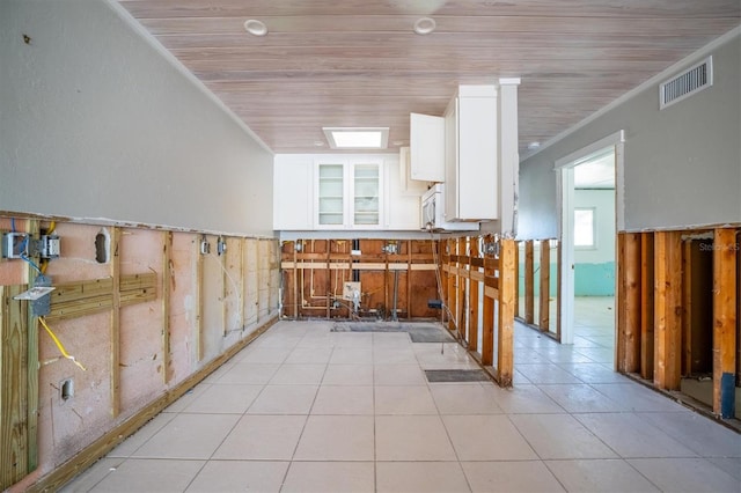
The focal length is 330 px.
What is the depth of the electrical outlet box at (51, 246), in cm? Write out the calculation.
Opposite edges: (50, 235), (50, 258)
Real size ≈ 11.4 cm
Apparent size = 258 − 235 = 23 px
Depth = focal length × real size ÷ apparent size = 330 × 11.4 ÷ 23 = 163.6 cm
